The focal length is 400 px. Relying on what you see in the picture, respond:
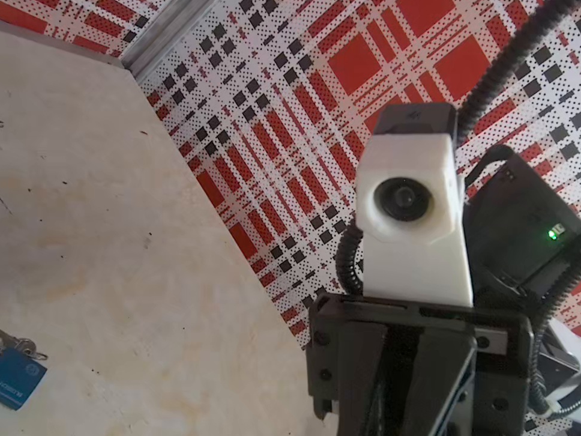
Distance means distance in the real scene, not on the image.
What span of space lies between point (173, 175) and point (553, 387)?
2.001 feet

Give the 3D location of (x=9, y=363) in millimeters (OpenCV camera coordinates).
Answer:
(-221, 110, 348)

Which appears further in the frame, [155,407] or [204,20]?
[204,20]

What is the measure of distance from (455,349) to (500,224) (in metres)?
0.094

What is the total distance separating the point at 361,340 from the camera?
0.159 meters

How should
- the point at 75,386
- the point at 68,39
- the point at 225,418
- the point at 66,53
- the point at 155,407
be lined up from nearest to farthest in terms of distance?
1. the point at 75,386
2. the point at 155,407
3. the point at 225,418
4. the point at 66,53
5. the point at 68,39

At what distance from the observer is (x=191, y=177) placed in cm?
74.3

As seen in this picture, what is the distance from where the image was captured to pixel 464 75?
64.6 cm

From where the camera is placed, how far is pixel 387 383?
15.8cm

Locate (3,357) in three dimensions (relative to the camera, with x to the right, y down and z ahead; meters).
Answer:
(-0.224, 0.105, 0.346)

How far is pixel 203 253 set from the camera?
2.150 ft

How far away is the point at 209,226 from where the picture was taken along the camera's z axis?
70.6 cm

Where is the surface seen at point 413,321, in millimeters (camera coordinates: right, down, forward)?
(52, 41, 162)

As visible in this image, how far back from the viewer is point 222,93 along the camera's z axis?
80.1 centimetres

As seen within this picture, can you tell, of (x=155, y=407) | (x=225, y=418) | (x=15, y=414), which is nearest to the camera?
(x=15, y=414)

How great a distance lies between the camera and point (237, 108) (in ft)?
2.600

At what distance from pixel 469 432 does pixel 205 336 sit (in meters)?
0.443

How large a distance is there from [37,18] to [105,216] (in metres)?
0.324

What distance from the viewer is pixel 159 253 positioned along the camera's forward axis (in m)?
0.577

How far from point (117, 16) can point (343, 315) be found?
733 millimetres

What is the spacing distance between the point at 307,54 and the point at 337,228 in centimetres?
29.0

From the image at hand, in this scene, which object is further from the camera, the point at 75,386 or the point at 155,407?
the point at 155,407

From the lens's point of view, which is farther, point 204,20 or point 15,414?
point 204,20
